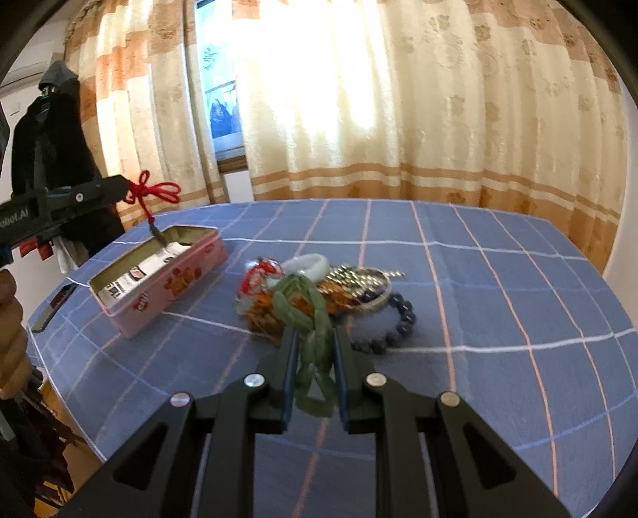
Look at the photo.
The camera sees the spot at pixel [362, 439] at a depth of 129 millimetres.
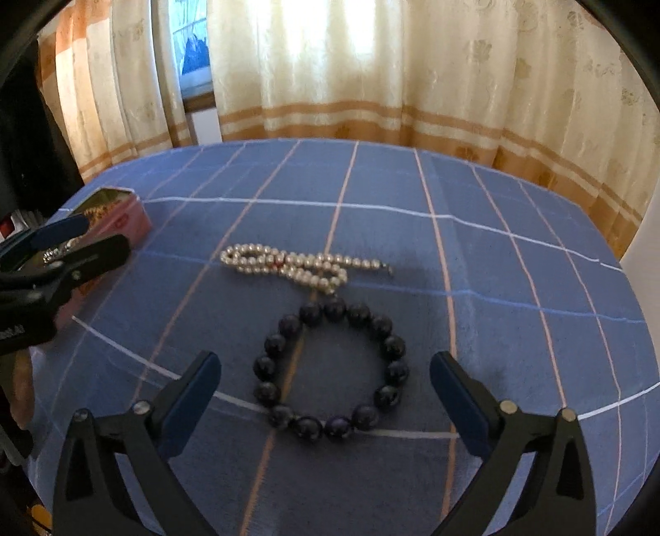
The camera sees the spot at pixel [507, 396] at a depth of 106 millimetres.
